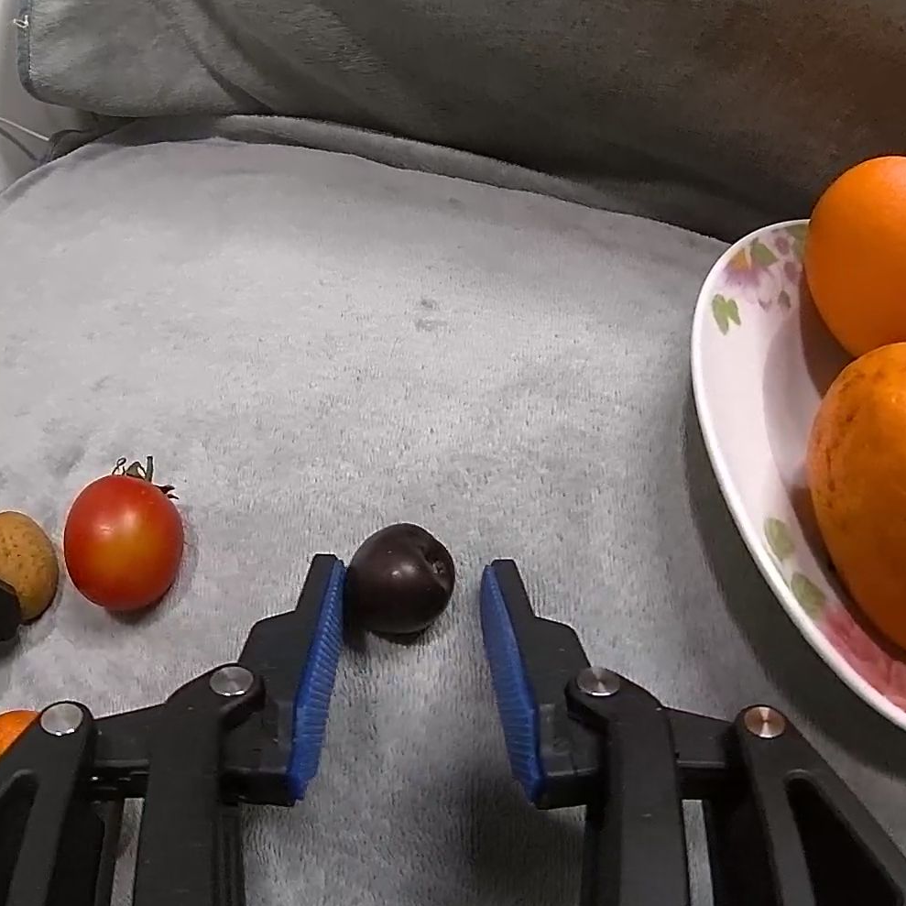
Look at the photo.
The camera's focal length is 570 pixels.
- The tomato at pixel (125, 529) is the target. Which way does the floral plate at pixel (766, 359) have to move in the image to reach it, right or left?
- Left.
- To get the floral plate at pixel (766, 359) to the tomato at pixel (125, 529), which way does it have to go in the frame: down or up?
- Down.
- Reply with right or left: which side of the floral plate at pixel (766, 359) is the dark purple round fruit at pixel (399, 574) on in the image?
- Left.
- If someone slid the dark purple round fruit at pixel (399, 574) over to the mandarin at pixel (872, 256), would it travel up or down in the frame?
- Up.
- Versus the mandarin, is the dark purple round fruit at pixel (399, 574) further right or further left in the image?
- Left.
